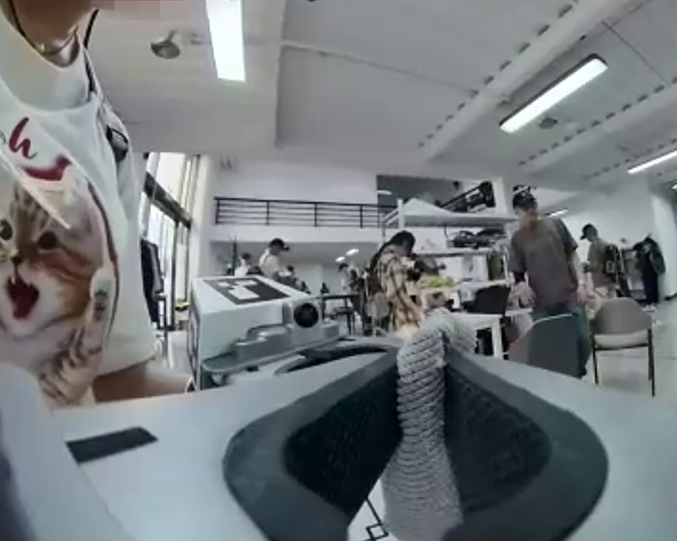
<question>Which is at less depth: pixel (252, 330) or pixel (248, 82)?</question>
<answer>pixel (252, 330)</answer>
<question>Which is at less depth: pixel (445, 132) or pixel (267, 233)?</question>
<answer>pixel (445, 132)</answer>
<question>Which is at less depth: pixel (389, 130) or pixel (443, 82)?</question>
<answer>pixel (443, 82)</answer>
